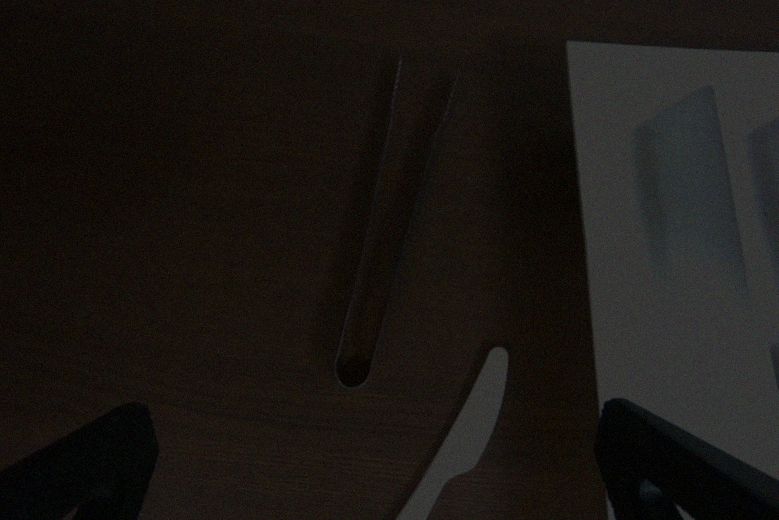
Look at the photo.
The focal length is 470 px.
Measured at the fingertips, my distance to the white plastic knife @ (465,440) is 7.9 inches.
